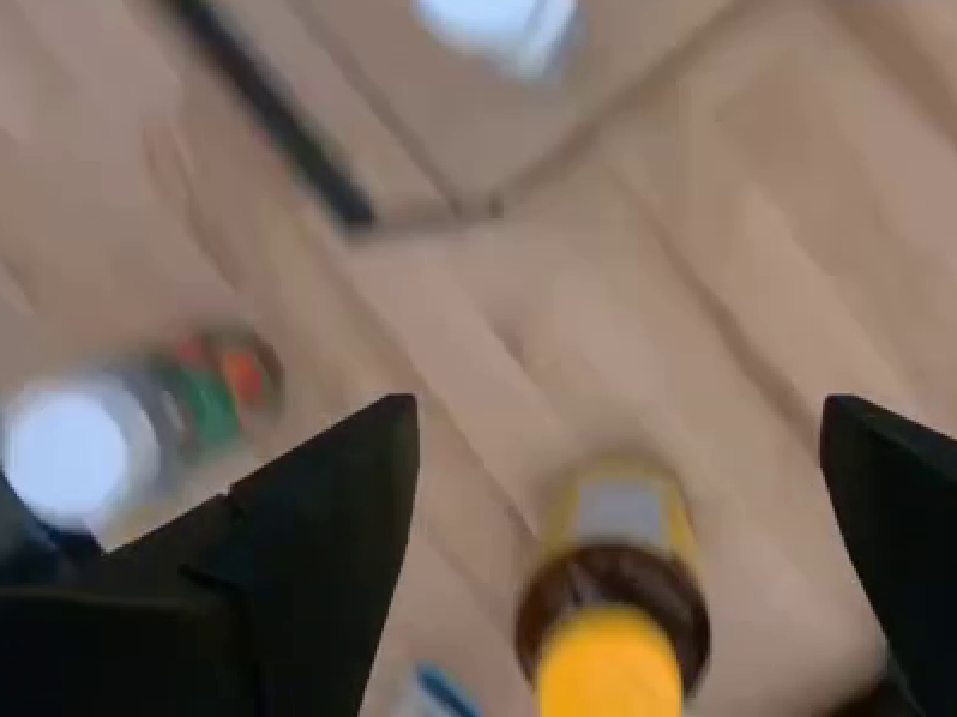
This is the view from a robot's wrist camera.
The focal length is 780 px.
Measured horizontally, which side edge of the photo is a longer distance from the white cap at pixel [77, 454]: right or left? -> right
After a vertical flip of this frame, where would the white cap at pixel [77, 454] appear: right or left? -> left
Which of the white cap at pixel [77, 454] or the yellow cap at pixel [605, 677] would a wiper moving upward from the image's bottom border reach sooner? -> the yellow cap
